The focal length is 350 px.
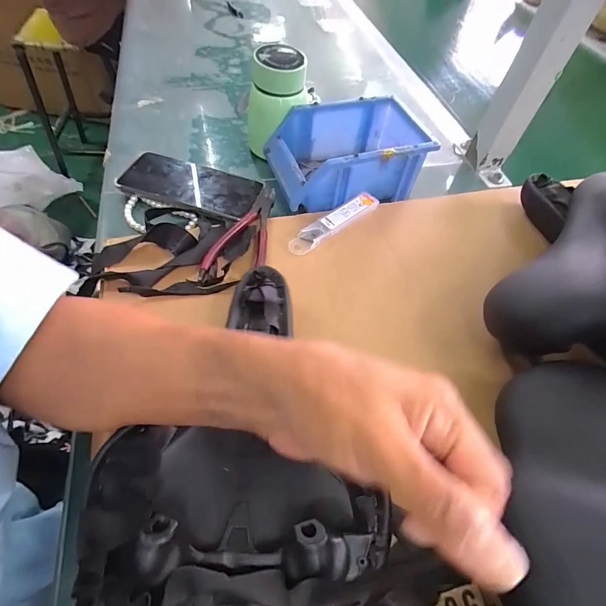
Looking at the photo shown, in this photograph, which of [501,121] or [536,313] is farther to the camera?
[501,121]

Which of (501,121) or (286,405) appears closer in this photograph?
(286,405)

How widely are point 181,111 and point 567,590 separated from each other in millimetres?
664

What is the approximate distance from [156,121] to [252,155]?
0.177m

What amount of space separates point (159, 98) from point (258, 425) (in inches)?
23.57

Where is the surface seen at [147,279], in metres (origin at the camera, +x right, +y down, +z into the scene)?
(-0.149, -0.022, 0.338)

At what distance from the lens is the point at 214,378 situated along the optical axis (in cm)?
16.7

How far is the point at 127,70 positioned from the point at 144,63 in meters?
0.037

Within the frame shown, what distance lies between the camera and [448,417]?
0.144 m

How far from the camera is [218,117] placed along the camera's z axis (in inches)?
21.76

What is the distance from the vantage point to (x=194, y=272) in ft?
1.157

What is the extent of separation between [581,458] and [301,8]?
3.706ft

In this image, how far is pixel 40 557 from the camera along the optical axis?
1.059 ft

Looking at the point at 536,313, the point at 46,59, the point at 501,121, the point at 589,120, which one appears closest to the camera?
the point at 536,313

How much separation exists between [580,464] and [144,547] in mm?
238

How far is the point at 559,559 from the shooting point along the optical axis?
0.172 m

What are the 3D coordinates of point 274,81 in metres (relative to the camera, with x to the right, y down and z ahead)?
(-0.034, -0.258, 0.412)

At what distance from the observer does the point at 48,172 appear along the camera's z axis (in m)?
1.458

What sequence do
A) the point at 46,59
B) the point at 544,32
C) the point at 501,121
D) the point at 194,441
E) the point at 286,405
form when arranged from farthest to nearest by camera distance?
the point at 46,59
the point at 501,121
the point at 544,32
the point at 194,441
the point at 286,405

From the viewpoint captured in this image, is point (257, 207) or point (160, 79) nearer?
point (257, 207)

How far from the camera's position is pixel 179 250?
0.354m

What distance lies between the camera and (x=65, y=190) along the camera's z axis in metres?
1.432

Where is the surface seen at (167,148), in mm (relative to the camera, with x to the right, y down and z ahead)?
(-190, -217, 496)
